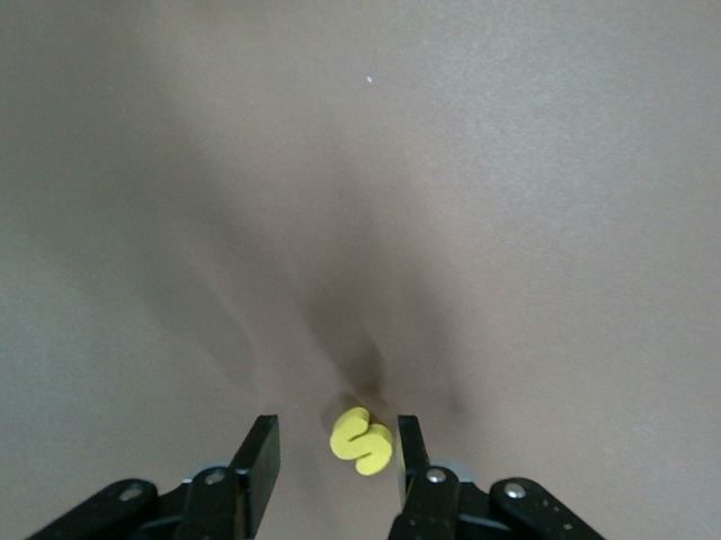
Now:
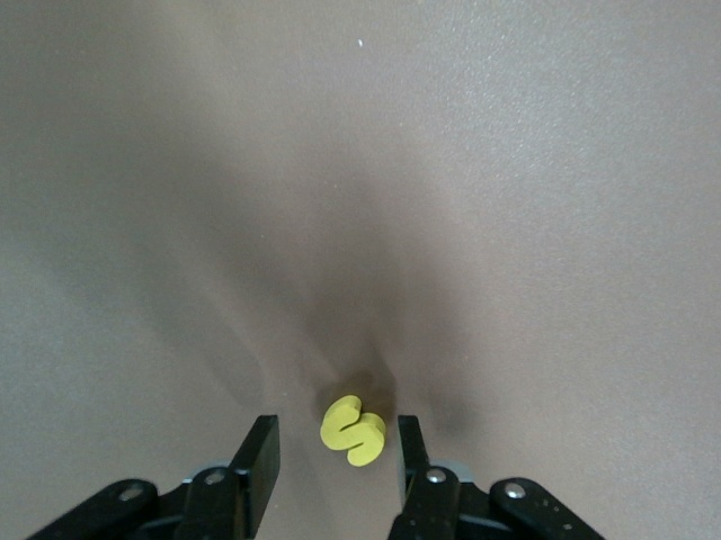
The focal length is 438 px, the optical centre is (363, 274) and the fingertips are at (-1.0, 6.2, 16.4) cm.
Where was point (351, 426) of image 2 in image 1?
[359, 437]
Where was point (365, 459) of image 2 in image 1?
[373, 468]
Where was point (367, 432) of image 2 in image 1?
[375, 442]
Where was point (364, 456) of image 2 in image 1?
[372, 465]
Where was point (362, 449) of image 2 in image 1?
[370, 459]
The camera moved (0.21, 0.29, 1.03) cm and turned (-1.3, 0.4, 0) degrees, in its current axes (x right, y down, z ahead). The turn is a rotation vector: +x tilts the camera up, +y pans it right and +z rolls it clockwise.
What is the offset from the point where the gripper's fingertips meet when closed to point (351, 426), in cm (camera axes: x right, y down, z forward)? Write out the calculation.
In image 1: (359, 437)
Lens distortion: small
Corrected for the turn = (359, 437) rotated by (1.3, -0.4, 0) degrees = (356, 426)
Disparity in x = 356 - 351 = 5 px, too small to triangulate
Estimated depth: about 15.9 cm
Right of the camera = (x - centre x) * depth / focal length = (351 - 363) * 15.9 / 438 = -0.4 cm
Down from the camera = (y - centre y) * depth / focal length = (426 - 274) * 15.9 / 438 = 5.5 cm
From the fingertips = (right, down, depth) - fingertips = (-0.4, 5.5, 15.9) - (-1.0, 6.2, 16.4) = (0.6, -0.7, -0.5) cm
Would closing now pinch that exact spot? yes
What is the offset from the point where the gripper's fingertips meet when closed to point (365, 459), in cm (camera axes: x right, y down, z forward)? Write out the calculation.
In image 1: (373, 468)
Lens distortion: small
Corrected for the turn = (373, 468) rotated by (1.3, -0.4, 0) degrees = (370, 456)
Disparity in x = 370 - 365 = 5 px, too small to triangulate
Estimated depth: about 16.2 cm
Right of the camera = (x - centre x) * depth / focal length = (365 - 363) * 16.2 / 438 = 0.1 cm
Down from the camera = (y - centre y) * depth / focal length = (459 - 274) * 16.2 / 438 = 6.8 cm
From the fingertips = (right, down, depth) - fingertips = (0.1, 6.8, 16.2) - (-1.0, 6.2, 16.4) = (1.1, 0.6, -0.2) cm
Would closing now pinch that exact spot? yes
